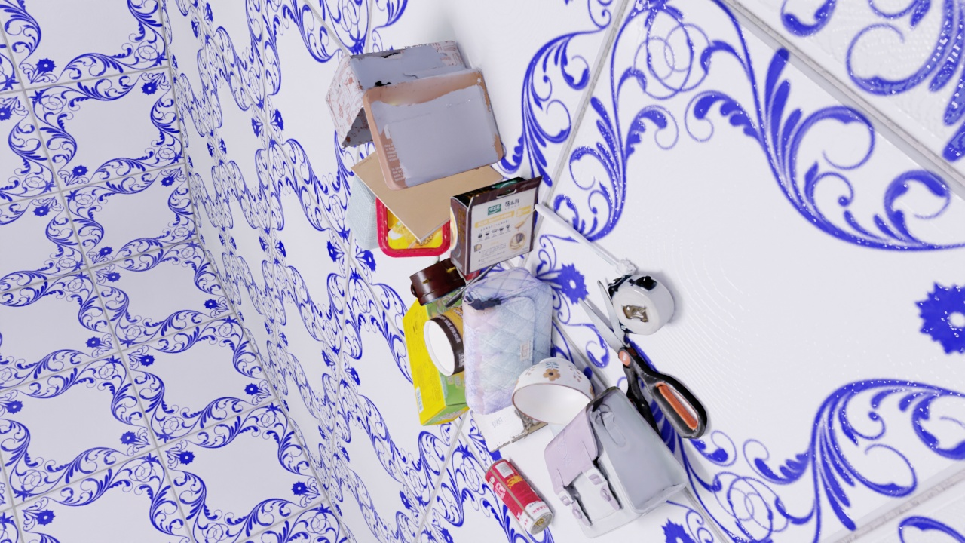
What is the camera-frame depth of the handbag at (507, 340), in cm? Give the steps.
Edges: (505, 269), (510, 406)
Actual size parallel to the image plane: about 19.3 cm
Size in pixels = sqrt((510 - 505)^2 + (406 - 269)^2) = 137 px
Focal length: about 690 px
Depth = focal length * actual size / size in pixels = 690 * 19.3 / 137 = 97.2 cm
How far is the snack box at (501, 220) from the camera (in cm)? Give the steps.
Edges: (541, 177), (462, 275)
Actual size parallel to the image plane: about 16.7 cm
Size in pixels = sqrt((541 - 462)^2 + (275 - 177)^2) = 126 px
Depth = focal length * actual size / size in pixels = 690 * 16.7 / 126 = 91.5 cm
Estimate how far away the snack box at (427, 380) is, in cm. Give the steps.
Edges: (416, 300), (439, 425)
Actual size parallel to the image plane: about 22.1 cm
Size in pixels = sqrt((439 - 416)^2 + (425 - 300)^2) = 127 px
Depth = focal length * actual size / size in pixels = 690 * 22.1 / 127 = 120.1 cm
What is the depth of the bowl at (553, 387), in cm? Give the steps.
Edges: (525, 414), (575, 365)
Actual size parallel to the image plane: about 9.7 cm
Size in pixels = sqrt((575 - 525)^2 + (414 - 365)^2) = 70 px
Depth = focal length * actual size / size in pixels = 690 * 9.7 / 70 = 95.6 cm
